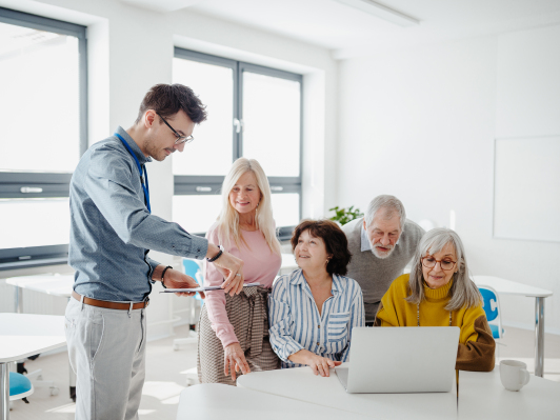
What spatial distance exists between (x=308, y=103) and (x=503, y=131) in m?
2.50

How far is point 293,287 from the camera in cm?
203

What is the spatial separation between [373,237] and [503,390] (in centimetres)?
85

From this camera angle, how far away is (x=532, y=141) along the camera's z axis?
502cm

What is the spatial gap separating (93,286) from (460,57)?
5.11m

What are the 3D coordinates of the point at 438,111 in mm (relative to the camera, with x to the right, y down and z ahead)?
(1810, -1131, 5688)

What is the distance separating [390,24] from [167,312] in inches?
148

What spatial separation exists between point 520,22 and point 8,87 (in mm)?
4800

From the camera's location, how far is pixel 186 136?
1674mm

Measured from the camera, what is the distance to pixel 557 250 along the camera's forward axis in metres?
4.93

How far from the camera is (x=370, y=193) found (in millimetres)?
6294

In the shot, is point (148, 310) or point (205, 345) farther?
point (148, 310)

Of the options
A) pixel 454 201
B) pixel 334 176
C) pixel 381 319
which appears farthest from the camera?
pixel 334 176

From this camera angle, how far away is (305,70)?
6.38 m

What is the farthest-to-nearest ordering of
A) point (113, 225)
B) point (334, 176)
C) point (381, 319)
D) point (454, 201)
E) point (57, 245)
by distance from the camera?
point (334, 176) → point (454, 201) → point (57, 245) → point (381, 319) → point (113, 225)

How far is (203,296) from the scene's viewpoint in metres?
2.09

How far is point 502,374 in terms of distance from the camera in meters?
1.62

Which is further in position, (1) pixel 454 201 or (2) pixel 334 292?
(1) pixel 454 201

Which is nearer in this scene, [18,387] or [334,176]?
[18,387]

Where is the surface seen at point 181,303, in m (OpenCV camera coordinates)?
(-1.02, 0.97, 5.12)

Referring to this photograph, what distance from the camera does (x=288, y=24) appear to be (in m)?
5.31

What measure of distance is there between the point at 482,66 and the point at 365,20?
53.5 inches

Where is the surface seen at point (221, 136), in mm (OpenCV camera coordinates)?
(-670, -845, 5681)
